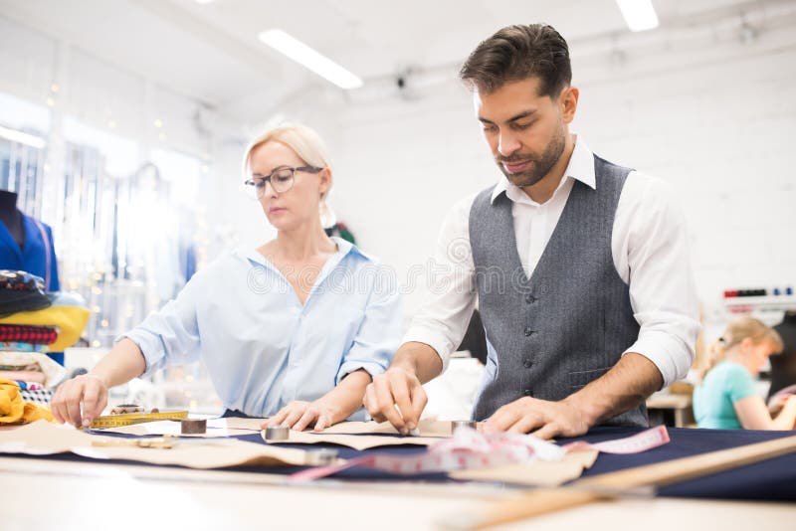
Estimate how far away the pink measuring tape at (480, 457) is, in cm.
73.1
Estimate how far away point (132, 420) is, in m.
1.394
